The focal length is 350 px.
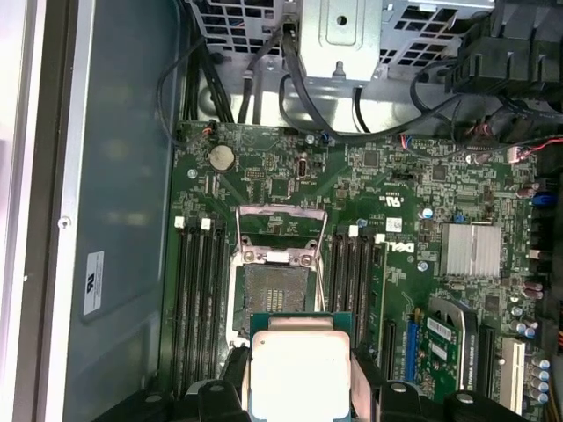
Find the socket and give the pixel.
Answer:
(274, 295)

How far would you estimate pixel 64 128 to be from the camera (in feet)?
0.441

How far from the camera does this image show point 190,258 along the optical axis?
11.11 inches

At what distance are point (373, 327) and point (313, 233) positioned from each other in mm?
91

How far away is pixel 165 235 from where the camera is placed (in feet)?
0.921

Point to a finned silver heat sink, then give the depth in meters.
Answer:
[473,248], 0.279 meters

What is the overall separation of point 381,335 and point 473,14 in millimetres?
240

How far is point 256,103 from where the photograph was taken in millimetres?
303

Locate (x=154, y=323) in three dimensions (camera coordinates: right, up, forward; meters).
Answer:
(-0.100, -0.086, 0.276)

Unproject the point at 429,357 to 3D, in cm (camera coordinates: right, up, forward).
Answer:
(10.9, -10.3, 25.2)

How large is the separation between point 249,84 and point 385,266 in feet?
0.636

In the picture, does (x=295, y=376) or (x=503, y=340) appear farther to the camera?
(x=503, y=340)

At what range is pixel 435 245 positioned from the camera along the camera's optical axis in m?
0.290

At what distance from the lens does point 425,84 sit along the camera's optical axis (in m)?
0.307

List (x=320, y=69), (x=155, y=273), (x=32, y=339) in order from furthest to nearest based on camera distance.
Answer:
(x=155, y=273)
(x=320, y=69)
(x=32, y=339)

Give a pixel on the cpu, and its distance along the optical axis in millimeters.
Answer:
(297, 366), 150 millimeters

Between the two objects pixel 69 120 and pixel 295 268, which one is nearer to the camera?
pixel 69 120

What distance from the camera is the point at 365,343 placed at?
0.932ft

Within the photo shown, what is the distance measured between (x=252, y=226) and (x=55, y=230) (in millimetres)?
166

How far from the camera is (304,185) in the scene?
28.9 cm
